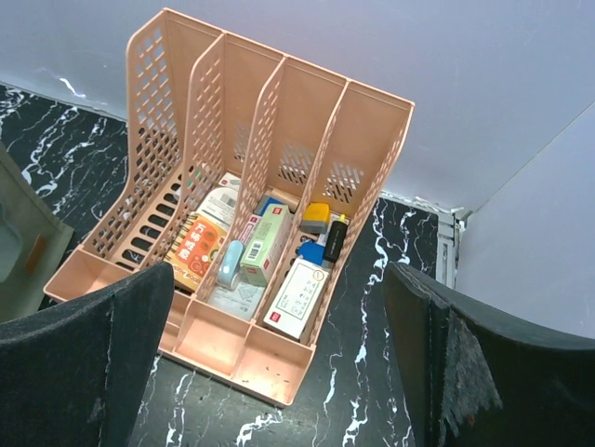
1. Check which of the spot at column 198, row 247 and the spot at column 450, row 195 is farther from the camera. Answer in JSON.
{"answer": "spot at column 450, row 195"}
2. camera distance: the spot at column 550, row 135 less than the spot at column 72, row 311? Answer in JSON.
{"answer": false}
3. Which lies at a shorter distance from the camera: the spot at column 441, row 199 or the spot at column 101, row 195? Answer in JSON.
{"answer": "spot at column 101, row 195"}
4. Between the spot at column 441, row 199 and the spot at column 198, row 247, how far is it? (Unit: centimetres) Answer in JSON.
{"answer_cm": 46.4}
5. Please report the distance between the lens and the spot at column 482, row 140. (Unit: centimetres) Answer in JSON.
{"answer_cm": 58.2}
